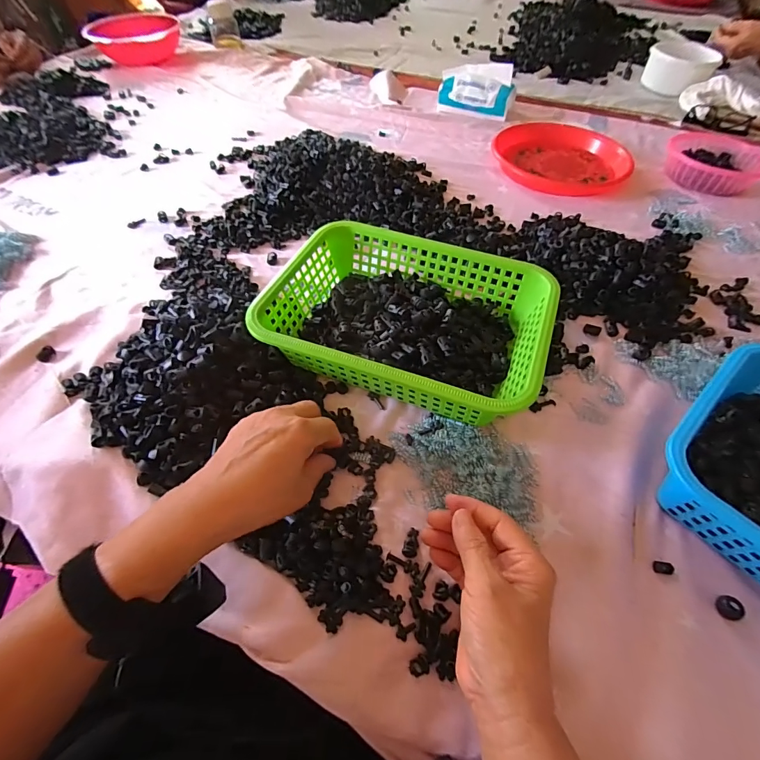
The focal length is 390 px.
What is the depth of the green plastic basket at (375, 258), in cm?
45.0
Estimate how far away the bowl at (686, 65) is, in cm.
99.3
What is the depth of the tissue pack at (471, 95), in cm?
86.8
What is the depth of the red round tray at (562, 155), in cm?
75.6
